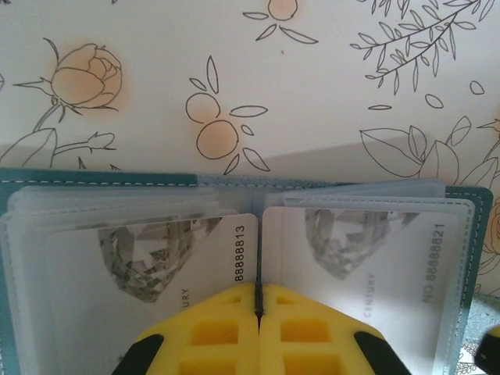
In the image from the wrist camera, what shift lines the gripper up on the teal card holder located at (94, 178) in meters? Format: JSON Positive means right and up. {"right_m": -0.048, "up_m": 0.036}
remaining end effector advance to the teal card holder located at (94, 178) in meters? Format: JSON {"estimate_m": 0.011}
